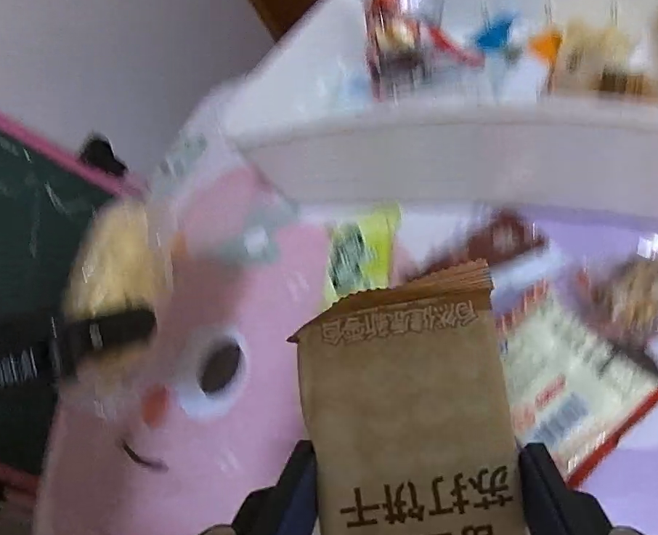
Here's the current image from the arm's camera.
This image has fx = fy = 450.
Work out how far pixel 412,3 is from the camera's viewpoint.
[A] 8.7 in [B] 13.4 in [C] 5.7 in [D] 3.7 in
B
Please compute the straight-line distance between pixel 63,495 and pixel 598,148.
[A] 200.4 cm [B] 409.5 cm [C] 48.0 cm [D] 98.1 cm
C
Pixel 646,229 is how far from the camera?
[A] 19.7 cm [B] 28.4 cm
A
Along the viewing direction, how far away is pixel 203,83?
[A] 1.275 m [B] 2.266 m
A
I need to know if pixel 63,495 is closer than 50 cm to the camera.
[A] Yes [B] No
A
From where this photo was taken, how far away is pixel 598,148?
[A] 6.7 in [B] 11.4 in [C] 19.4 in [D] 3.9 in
A
